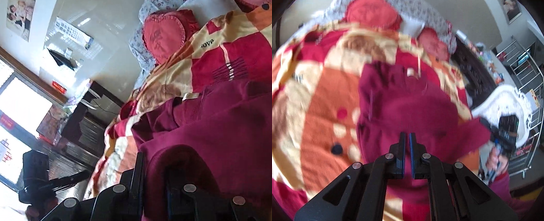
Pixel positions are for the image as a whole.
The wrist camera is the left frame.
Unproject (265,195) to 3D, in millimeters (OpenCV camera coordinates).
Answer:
(157, 106, 126)

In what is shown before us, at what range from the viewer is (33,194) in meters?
0.24

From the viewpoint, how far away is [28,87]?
2.32 meters

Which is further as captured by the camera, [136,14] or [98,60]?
[98,60]

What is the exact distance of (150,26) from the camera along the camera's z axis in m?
0.84

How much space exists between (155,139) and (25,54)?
2.70m

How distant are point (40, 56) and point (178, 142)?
2447 millimetres

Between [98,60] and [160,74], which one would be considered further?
[98,60]

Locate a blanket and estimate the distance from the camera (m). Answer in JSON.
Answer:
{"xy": [265, 36], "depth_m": 0.264}

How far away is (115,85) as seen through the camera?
6.671ft

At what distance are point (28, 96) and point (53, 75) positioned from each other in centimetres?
63.0

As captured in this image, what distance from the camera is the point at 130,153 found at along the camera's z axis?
20.58 inches

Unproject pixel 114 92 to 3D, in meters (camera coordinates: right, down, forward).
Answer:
(-0.287, -0.238, 2.148)

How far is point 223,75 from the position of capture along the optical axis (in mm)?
376

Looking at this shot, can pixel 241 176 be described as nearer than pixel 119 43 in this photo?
Yes

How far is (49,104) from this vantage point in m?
2.46

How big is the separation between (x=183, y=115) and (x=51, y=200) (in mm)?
352

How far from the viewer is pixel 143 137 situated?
41.2 cm
